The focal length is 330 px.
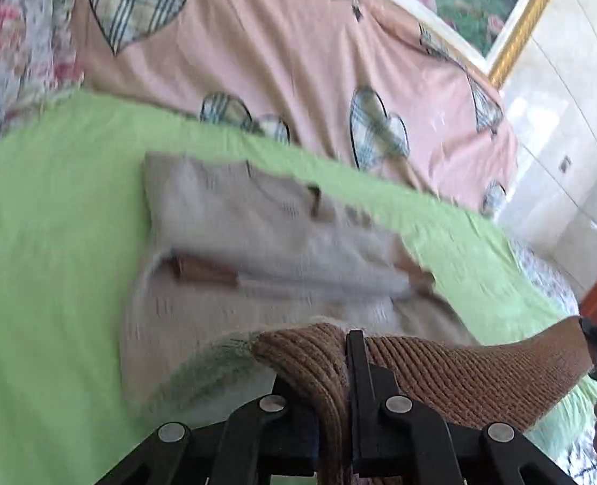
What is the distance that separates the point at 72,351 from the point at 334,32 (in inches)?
25.90

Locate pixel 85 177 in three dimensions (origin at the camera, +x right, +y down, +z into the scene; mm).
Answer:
(-274, -84, 356)

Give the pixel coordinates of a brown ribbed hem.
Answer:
(455, 371)

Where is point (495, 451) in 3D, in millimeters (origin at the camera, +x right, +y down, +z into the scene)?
(46, 51, 58)

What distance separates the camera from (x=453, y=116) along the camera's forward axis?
0.81 metres

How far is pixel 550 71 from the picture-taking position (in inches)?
37.39

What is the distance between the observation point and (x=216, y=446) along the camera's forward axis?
71 millimetres

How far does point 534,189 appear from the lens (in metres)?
1.36

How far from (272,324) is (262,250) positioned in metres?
0.10

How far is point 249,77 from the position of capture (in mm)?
572

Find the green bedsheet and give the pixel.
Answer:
(20,269)

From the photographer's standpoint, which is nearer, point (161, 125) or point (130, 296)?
point (130, 296)

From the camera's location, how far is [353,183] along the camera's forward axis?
2.364 feet

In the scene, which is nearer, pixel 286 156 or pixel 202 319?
pixel 202 319

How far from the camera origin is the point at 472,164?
35.39 inches

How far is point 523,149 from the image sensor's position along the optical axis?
117.8 cm

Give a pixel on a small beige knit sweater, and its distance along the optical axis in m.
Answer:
(256, 237), 0.421 m

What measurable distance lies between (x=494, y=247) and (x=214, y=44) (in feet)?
3.10

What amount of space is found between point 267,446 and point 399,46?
0.84 metres
